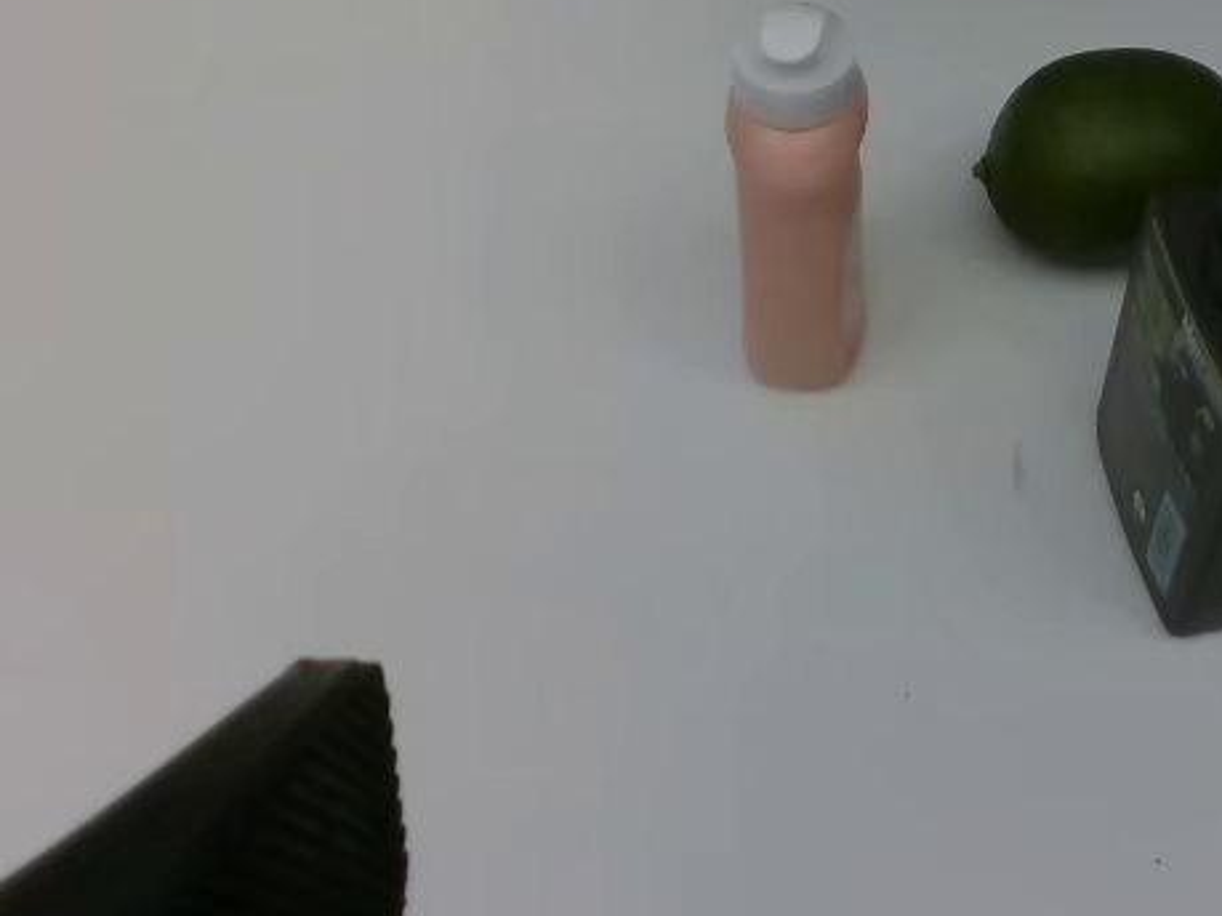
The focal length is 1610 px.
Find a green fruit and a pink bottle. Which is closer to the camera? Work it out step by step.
Green fruit: at (1108, 126), depth ≈ 43.1 cm
Pink bottle: at (794, 99), depth ≈ 35.1 cm
Depths: 35.1 < 43.1
Closer to the camera: pink bottle
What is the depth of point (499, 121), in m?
0.496
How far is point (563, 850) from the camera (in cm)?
36.1
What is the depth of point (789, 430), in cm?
43.0
